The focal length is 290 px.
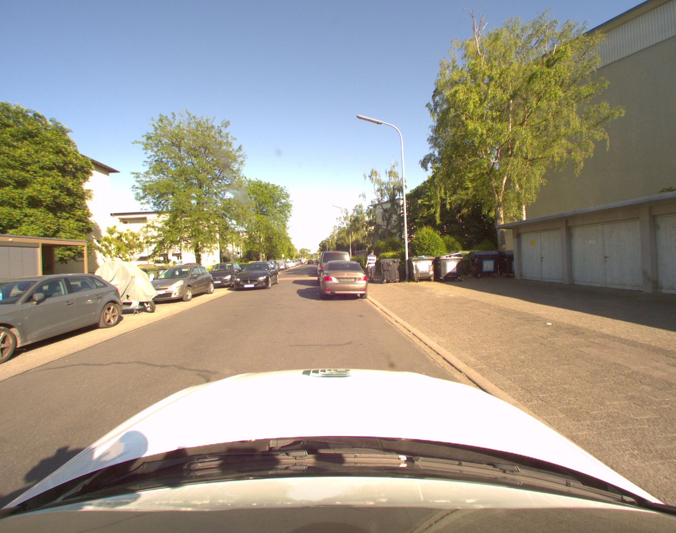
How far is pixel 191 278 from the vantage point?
1232 centimetres

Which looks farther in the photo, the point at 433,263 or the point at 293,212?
the point at 293,212

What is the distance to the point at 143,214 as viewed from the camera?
60902 millimetres

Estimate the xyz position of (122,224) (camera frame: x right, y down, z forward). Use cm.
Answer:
(-4810, -921, 6229)

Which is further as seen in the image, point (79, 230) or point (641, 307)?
point (79, 230)

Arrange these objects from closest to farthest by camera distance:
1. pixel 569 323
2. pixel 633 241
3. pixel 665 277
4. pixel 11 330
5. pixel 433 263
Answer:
pixel 11 330, pixel 569 323, pixel 665 277, pixel 633 241, pixel 433 263

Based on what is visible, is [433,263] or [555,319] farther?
[433,263]

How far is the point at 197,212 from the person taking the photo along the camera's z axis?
28242mm

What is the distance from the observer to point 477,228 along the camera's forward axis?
152ft

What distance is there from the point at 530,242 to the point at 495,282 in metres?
2.59

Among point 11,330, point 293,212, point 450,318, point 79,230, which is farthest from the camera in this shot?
point 293,212

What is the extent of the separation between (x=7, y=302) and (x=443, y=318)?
28.6 ft

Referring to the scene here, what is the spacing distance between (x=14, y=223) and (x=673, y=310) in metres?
32.3

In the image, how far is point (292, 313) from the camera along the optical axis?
812cm

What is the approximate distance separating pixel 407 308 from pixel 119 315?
783cm

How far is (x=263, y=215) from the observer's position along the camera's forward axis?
69321 mm

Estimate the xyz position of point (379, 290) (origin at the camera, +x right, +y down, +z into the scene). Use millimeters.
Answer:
(1835, 1048, 13547)

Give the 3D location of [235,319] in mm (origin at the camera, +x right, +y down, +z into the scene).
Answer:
(-2641, 1332, 7359)

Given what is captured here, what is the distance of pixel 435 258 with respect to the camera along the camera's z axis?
15472 mm

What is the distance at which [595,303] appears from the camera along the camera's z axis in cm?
813

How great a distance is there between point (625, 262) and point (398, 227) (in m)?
54.8

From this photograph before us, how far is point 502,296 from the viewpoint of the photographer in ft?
31.1

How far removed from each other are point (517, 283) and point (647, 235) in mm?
4406
